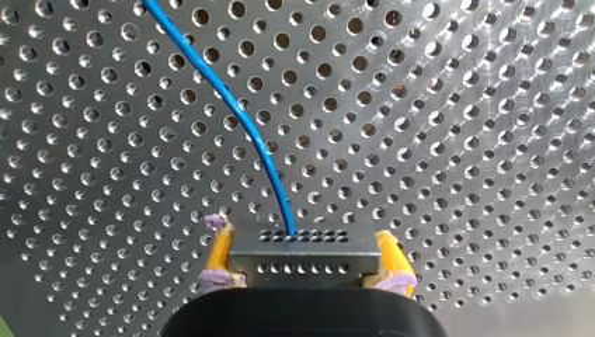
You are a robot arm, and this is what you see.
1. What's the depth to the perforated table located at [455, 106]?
9.7 inches
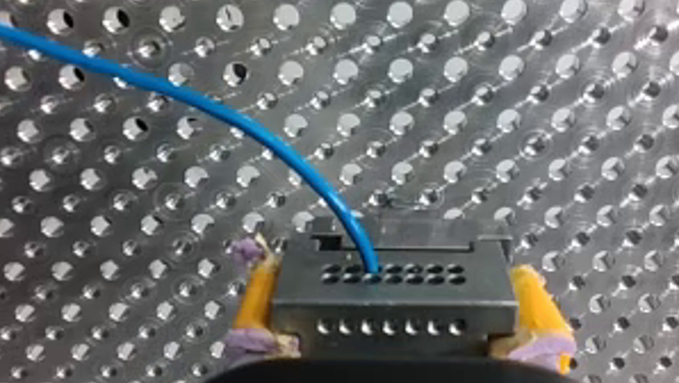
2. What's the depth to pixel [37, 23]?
9.9 inches
